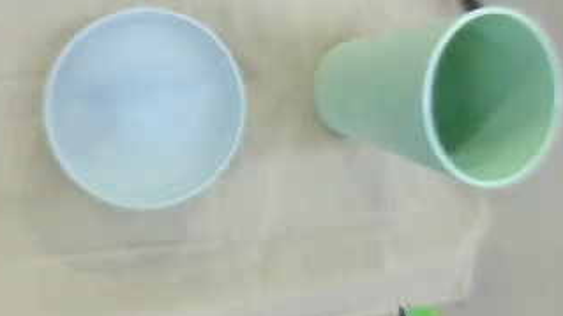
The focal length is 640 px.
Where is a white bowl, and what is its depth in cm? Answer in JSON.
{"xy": [145, 90], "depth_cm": 40.7}
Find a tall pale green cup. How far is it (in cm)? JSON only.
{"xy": [459, 94], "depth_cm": 37.2}
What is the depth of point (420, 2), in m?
0.49
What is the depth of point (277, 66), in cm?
44.4
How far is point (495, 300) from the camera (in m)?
0.57
